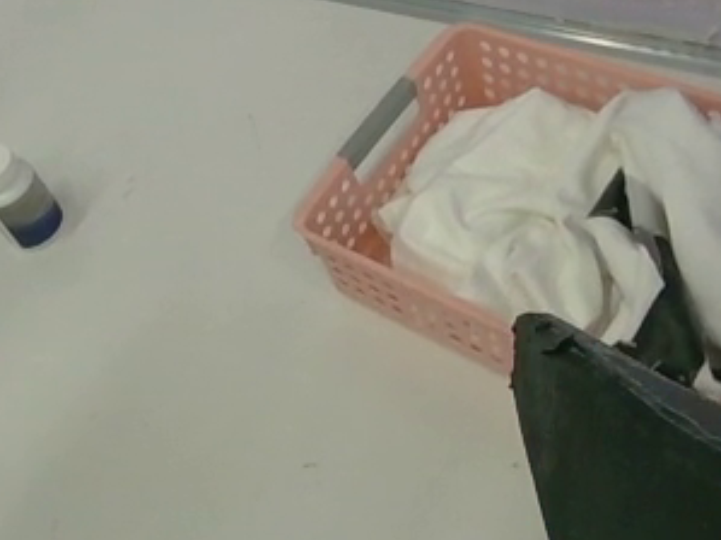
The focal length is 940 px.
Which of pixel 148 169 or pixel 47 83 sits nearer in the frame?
pixel 148 169

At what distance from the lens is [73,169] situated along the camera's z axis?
0.796 m

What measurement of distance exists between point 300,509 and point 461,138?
269mm

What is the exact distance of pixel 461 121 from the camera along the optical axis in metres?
0.666

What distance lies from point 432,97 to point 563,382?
0.563m

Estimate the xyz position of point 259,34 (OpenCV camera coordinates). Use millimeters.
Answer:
(-93, -214, 846)

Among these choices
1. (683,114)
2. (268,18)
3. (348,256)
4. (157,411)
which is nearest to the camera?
(683,114)

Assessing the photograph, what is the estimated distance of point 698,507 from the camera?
93mm

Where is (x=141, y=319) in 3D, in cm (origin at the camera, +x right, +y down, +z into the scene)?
(-16.4, 3.7, 69.3)

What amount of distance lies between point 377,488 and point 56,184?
1.304ft

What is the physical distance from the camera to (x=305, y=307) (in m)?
0.671

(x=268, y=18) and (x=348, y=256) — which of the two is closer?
(x=348, y=256)

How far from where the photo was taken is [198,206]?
2.441ft

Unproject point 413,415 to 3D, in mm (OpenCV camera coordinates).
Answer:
(32, 92, 610)

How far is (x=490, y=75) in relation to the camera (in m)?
0.690

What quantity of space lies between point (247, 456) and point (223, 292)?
13.3 cm

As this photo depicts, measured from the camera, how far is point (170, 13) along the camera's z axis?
0.891m

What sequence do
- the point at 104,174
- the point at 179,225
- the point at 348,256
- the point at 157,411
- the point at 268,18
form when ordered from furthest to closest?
1. the point at 268,18
2. the point at 104,174
3. the point at 179,225
4. the point at 157,411
5. the point at 348,256

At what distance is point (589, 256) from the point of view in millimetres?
551

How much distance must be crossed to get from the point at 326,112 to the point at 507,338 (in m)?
0.299

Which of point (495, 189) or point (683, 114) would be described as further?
point (495, 189)

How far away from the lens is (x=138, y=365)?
67.0cm

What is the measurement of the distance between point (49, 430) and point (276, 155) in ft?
0.907
